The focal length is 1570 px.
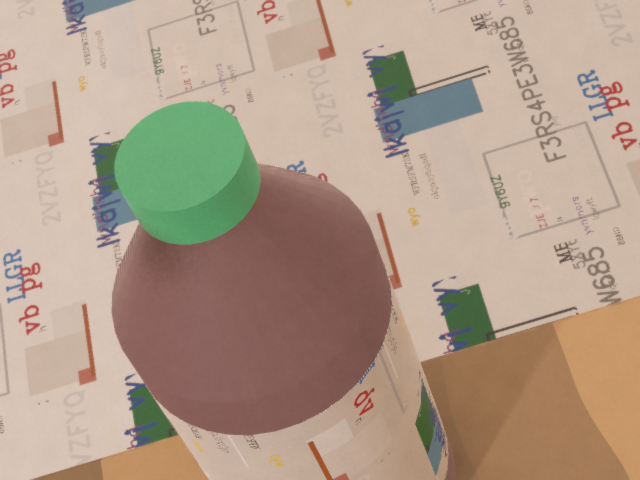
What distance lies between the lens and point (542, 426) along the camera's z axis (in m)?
0.48

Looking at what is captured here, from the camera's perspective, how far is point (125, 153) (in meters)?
0.35

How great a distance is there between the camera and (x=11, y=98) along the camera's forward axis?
1727 mm

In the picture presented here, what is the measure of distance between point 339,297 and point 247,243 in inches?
1.12

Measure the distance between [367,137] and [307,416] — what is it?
3.976 feet

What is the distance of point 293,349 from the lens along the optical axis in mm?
364

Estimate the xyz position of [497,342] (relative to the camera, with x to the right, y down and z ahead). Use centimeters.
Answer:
(5.6, 3.2, 49.7)

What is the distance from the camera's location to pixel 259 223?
35.5cm

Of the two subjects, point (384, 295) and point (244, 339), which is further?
point (384, 295)

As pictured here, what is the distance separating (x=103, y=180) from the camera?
1.63 meters

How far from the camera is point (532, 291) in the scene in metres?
1.44

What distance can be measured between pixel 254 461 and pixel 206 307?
55 millimetres

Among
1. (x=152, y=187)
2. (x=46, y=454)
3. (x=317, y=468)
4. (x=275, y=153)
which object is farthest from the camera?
(x=275, y=153)

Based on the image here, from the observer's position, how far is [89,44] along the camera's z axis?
68.73 inches

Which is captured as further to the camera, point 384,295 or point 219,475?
point 219,475

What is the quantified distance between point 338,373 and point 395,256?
112.2 cm

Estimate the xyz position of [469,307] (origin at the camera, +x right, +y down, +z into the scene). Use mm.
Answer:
(137, 62, 1443)
